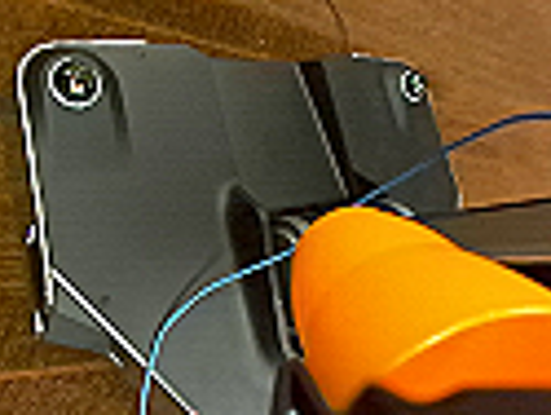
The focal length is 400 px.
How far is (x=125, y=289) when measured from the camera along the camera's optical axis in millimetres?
394

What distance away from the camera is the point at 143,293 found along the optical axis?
1.313ft

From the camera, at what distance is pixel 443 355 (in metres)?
0.156

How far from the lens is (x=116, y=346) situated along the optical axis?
41.0cm

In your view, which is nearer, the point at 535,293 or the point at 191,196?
the point at 535,293

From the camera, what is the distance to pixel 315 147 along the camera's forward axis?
0.614 m

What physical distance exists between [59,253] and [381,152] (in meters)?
0.475

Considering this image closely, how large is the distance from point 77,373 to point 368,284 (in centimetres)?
67.0

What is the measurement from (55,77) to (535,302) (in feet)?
1.480

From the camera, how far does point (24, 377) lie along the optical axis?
603 mm

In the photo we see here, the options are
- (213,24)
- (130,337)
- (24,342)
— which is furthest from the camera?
(213,24)

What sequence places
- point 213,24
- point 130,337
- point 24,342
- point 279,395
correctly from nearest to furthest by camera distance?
point 279,395 → point 130,337 → point 24,342 → point 213,24

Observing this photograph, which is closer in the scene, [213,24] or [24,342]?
[24,342]

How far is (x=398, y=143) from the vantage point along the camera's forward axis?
664mm

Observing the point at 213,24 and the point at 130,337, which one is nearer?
the point at 130,337

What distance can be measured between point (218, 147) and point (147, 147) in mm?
85

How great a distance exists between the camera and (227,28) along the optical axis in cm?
79.4

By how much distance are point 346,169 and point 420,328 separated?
500mm

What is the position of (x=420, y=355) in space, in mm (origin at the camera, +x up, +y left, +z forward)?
(-53, -52, 149)

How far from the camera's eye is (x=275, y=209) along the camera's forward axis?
0.543 metres

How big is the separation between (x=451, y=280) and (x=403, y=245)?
0.026 metres

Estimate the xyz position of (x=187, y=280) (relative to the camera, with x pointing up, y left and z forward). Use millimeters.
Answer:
(-78, 95, 423)

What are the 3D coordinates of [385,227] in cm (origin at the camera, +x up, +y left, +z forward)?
(-0.8, -4.5, 16.9)
